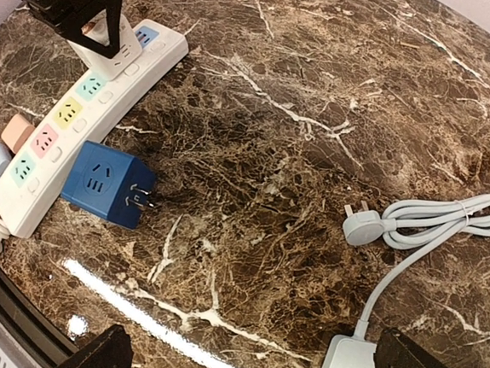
The vertical direction in the picture that takes the power strip at pixel column 95, row 104 to the blue plug at pixel column 109, row 183 is down.
To bring the blue plug at pixel column 109, row 183 to the horizontal middle of the image, push it to the right.
